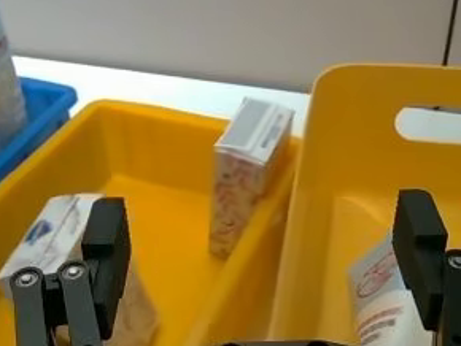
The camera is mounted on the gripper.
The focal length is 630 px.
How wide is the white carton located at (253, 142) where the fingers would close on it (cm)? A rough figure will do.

4

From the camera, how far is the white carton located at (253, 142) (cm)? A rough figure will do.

38

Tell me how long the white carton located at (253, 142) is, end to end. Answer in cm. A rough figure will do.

9

